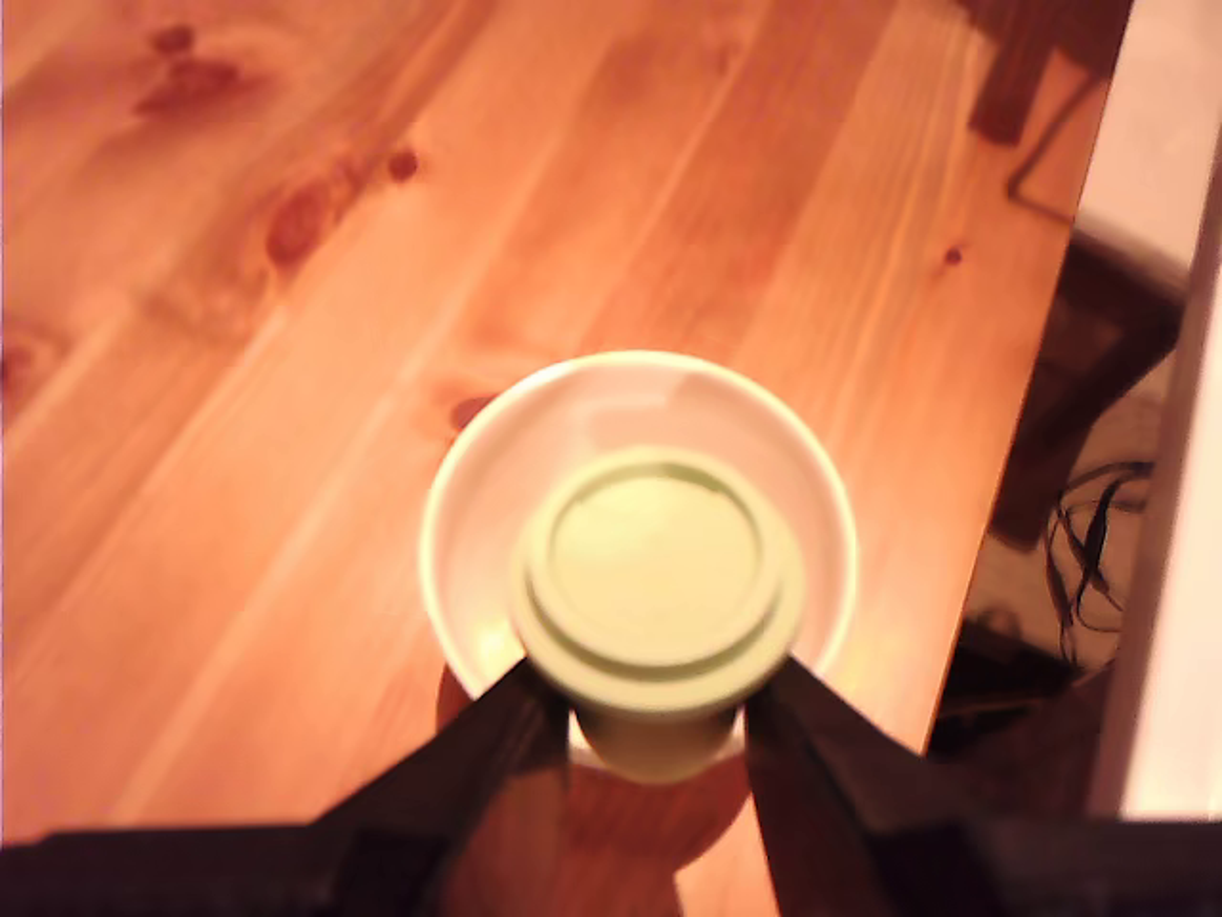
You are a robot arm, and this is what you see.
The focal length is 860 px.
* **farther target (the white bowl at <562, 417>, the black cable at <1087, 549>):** The black cable.
